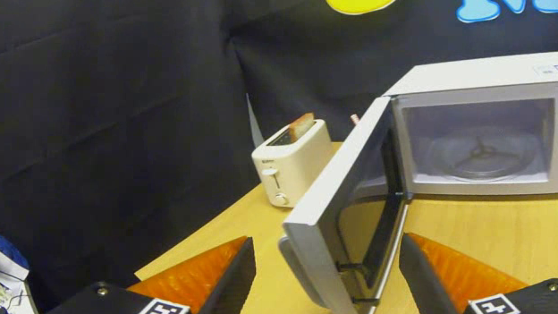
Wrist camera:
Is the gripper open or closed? It is open.
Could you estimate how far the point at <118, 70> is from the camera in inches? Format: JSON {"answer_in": 31.4}
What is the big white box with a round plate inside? It is a microwave with its door open.
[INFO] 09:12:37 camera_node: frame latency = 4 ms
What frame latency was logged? The logged frame latency was 4 ms.
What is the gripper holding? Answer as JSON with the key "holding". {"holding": null}
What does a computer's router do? A router passes data between networks, such as a home network and the internet.
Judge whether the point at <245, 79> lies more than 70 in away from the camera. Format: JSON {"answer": false}
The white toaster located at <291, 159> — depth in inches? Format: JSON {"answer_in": 23.7}
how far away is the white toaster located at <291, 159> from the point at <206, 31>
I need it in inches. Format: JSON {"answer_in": 28.3}
